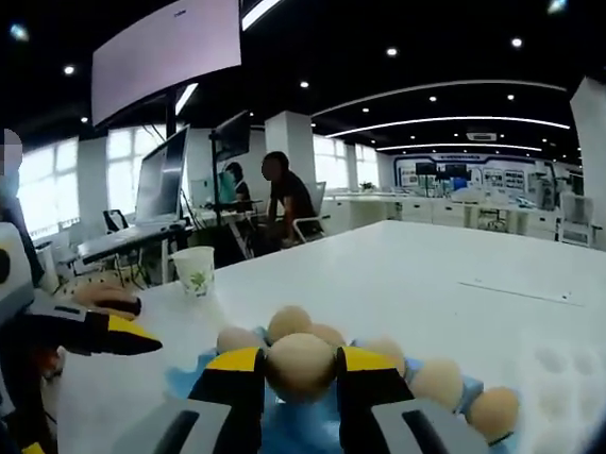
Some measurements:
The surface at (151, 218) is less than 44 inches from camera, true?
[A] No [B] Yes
[B]
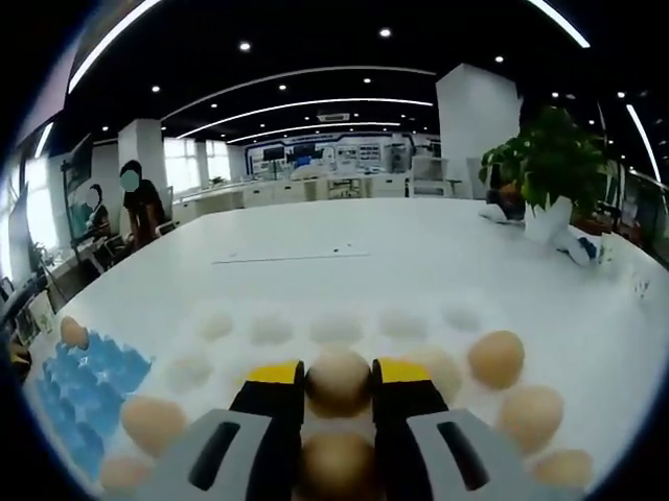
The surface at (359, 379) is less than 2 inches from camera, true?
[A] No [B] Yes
[A]
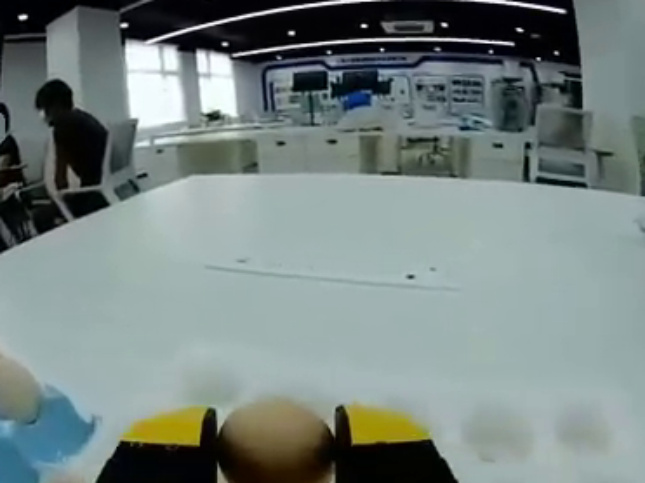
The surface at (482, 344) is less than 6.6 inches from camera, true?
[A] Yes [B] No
[B]
